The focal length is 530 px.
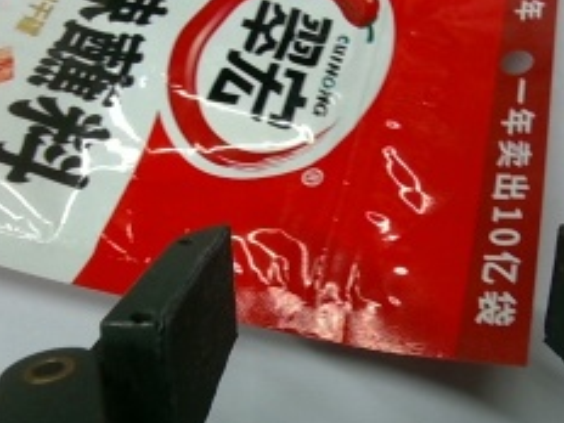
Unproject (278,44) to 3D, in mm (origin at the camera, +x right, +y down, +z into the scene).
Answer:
(-1, -48, 154)

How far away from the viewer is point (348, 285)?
11.5 centimetres

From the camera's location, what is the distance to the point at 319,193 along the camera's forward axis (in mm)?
128

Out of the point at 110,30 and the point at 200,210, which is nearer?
the point at 200,210

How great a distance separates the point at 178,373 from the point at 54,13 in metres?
0.136

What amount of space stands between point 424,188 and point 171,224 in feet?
0.203

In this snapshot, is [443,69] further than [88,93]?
No

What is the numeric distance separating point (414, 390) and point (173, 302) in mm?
65

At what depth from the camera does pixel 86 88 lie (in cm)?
15.7

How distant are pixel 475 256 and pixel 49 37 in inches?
5.30

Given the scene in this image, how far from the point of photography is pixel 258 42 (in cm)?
15.7

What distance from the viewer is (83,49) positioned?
163mm

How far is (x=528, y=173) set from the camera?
0.112 m

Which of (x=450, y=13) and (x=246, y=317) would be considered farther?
(x=450, y=13)

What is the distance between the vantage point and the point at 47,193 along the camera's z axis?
0.469ft

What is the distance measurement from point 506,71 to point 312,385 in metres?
0.090

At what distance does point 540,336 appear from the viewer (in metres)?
0.111

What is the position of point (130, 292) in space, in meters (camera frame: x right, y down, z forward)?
(-0.020, 0.011, 0.074)

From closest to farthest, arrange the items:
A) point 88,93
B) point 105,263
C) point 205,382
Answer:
point 205,382
point 105,263
point 88,93

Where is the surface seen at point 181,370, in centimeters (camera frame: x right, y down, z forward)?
(-1.3, 2.1, 7.0)

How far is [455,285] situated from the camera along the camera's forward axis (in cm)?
10.5

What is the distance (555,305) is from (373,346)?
0.036 meters

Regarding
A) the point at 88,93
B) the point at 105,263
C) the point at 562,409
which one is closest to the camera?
the point at 562,409
